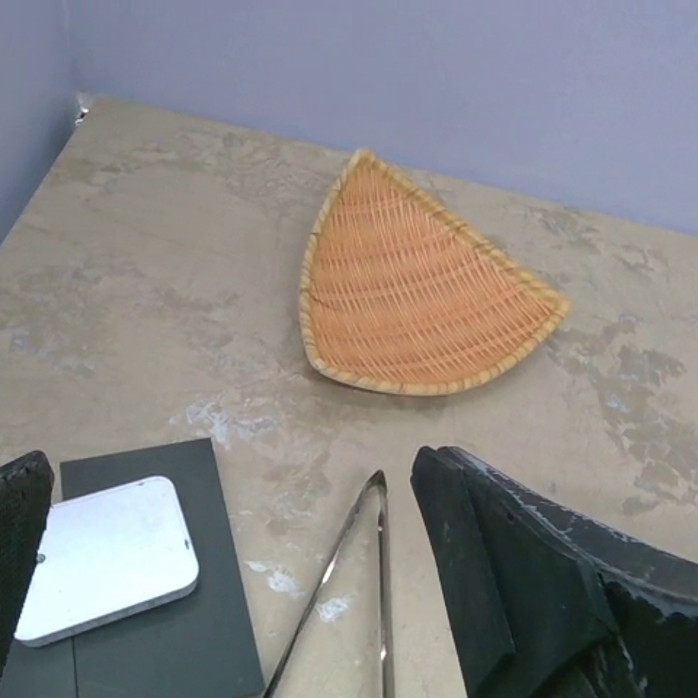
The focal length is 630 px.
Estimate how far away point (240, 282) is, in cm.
54.3
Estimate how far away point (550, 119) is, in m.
0.595
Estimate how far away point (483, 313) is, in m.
0.533
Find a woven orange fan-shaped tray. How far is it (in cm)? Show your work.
Location: (426, 313)
Edge pixels: (311, 234), (496, 376)
Size in pixels = sqrt((496 - 311)**2 + (376 - 234)**2) = 233 px
Real size ~ 18.9 cm
Depth = focal length * real size / size in pixels = 630 * 18.9 / 233 = 51.1 cm
